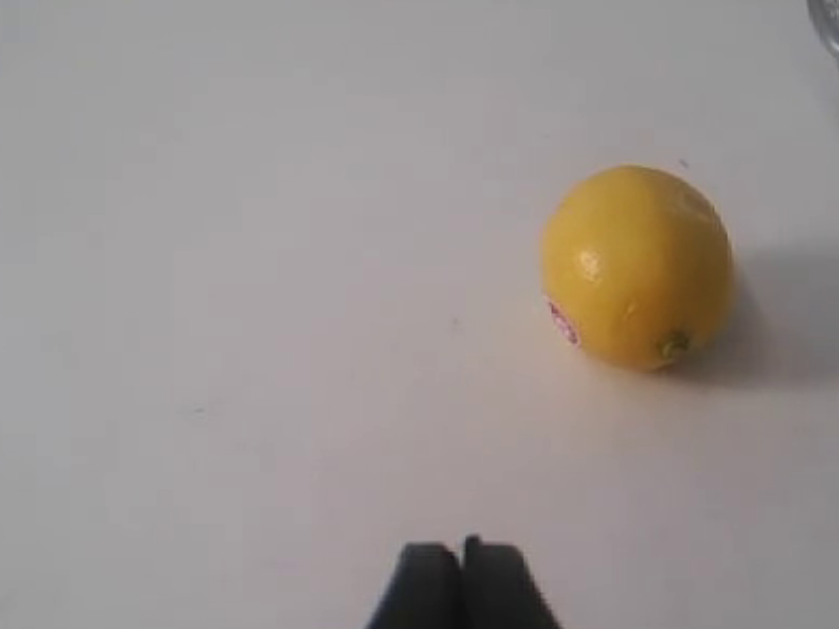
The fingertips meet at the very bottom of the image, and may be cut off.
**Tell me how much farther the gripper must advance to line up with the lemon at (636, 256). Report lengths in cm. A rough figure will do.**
18 cm

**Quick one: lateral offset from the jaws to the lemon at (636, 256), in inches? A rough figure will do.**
Right by 2 in

